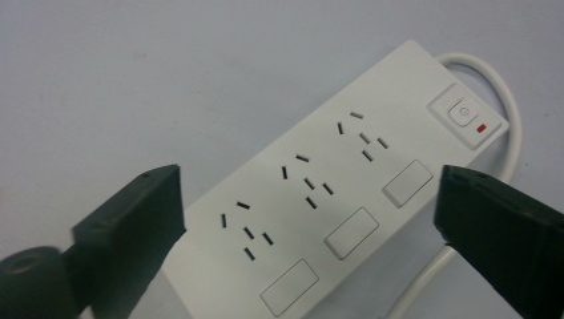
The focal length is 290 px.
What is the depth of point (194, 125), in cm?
20.8
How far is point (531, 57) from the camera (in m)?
0.215
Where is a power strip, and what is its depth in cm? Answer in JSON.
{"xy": [290, 222], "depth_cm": 16.1}
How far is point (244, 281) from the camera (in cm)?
15.3
